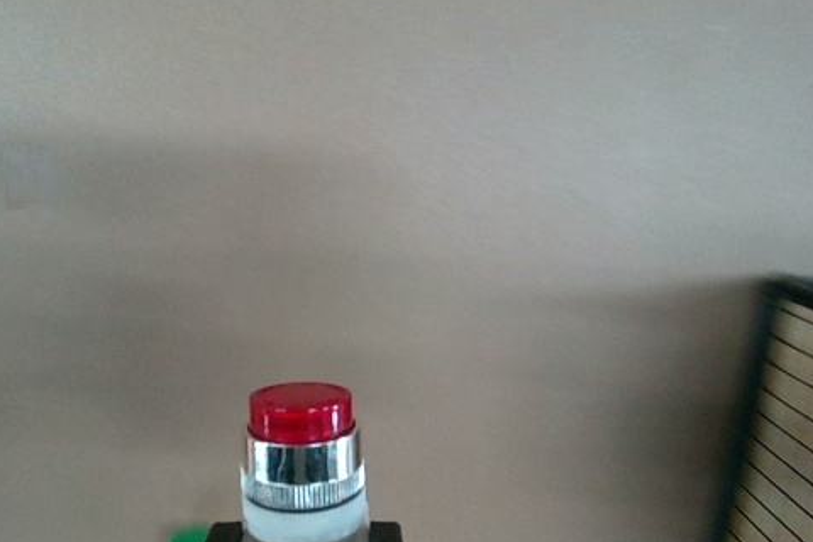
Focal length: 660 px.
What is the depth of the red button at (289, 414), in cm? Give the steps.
Real size ≈ 2.3 cm
Opposite edges: (249, 414), (353, 414)
Size in pixels = 353 − 249 = 104 px
Distance = focal length × real size / size in pixels = 660 × 2.3 / 104 = 14.6 cm
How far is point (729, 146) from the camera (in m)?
0.287
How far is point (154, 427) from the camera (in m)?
0.327
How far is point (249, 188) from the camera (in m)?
0.295
